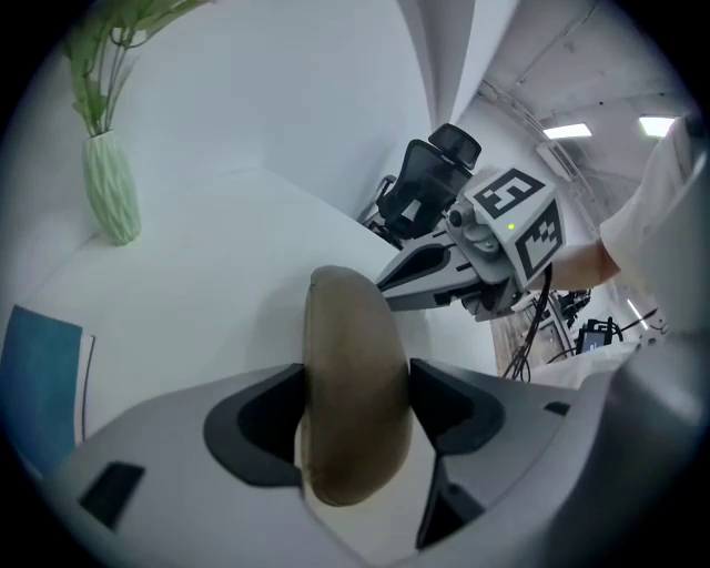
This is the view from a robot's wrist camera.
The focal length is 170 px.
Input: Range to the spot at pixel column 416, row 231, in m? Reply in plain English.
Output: The depth of the spot at pixel column 416, row 231 is 1.170 meters.
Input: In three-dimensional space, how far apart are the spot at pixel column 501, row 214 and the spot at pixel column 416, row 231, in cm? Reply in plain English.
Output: The spot at pixel column 501, row 214 and the spot at pixel column 416, row 231 sit about 116.0 centimeters from each other.
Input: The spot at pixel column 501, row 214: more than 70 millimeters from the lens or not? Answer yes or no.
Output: Yes.
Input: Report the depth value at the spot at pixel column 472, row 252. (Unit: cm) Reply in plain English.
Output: From where the picture was taken, the spot at pixel column 472, row 252 is about 13.1 centimeters away.
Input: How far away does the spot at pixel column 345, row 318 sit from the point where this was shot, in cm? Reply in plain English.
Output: The spot at pixel column 345, row 318 is at a depth of 10.7 centimeters.
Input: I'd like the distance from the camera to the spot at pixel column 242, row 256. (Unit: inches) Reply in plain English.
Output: Looking through the camera, the spot at pixel column 242, row 256 is about 6.6 inches away.
